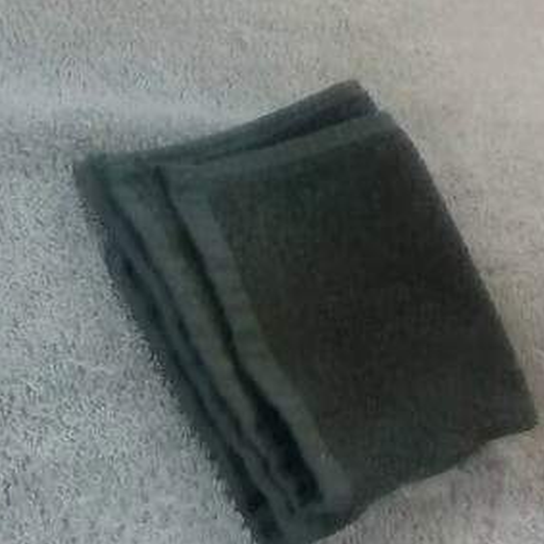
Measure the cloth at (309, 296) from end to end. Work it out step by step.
Real size ≈ 14.8 cm
Opposite edges: (224, 135), (406, 479)
Size in the image = √((406 - 224)² + (479 - 135)²) = 389 px
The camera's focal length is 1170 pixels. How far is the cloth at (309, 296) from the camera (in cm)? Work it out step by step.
Depth = focal length × real size / size in the image = 1170 × 14.8 / 389 = 44.5 cm
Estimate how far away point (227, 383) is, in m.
0.403
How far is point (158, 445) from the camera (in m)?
0.391
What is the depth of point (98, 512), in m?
0.368
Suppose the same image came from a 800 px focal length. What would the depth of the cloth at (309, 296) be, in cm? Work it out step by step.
Depth = focal length × real size / size in the image = 800 × 14.8 / 389 = 30.4 cm
